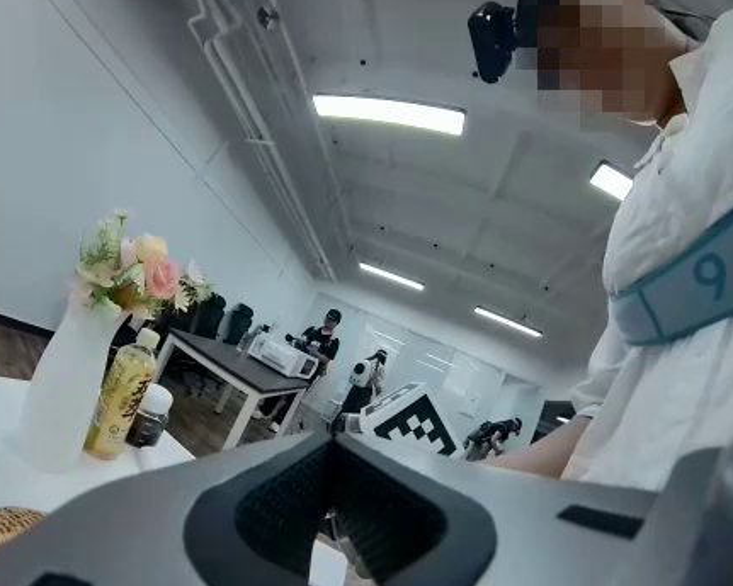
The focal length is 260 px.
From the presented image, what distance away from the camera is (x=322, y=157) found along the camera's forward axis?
10.899 feet

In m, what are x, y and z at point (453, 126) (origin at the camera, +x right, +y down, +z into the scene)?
(0.622, -1.153, 1.625)

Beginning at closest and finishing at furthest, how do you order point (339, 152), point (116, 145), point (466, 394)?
point (116, 145) < point (339, 152) < point (466, 394)

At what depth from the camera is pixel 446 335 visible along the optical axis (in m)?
5.190

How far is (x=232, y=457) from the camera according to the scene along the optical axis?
69 mm

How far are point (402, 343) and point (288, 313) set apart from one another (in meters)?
2.399

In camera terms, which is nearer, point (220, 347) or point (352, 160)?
point (220, 347)

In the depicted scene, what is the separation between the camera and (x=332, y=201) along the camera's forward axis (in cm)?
421.9

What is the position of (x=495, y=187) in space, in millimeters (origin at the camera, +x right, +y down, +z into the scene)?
(1574, -1273, 2927)

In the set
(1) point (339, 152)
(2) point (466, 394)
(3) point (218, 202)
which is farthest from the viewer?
(2) point (466, 394)

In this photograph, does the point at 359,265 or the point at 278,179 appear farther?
the point at 359,265

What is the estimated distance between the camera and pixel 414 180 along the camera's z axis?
3.446m

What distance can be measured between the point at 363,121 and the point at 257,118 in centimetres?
130.2

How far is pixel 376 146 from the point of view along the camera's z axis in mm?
3153

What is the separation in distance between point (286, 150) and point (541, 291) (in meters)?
4.696

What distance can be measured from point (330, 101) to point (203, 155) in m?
1.529

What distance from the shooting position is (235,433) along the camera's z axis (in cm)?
119.6

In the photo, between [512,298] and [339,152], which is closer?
[339,152]

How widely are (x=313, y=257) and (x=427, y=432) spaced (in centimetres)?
496.8

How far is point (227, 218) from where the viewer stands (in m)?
2.902

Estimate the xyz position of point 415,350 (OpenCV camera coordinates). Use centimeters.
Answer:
(100.4, 115.1, 510.8)

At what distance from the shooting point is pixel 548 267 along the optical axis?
12.127ft

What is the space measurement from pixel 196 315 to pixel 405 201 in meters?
3.347
